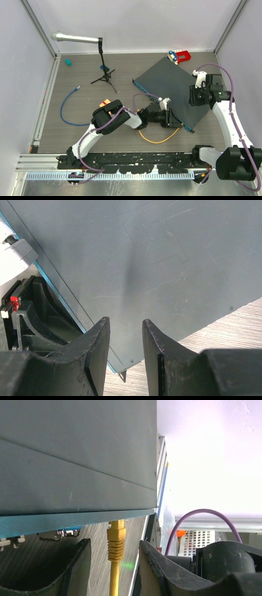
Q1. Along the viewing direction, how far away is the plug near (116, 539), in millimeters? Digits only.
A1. 136

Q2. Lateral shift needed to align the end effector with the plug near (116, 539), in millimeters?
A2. 2 right

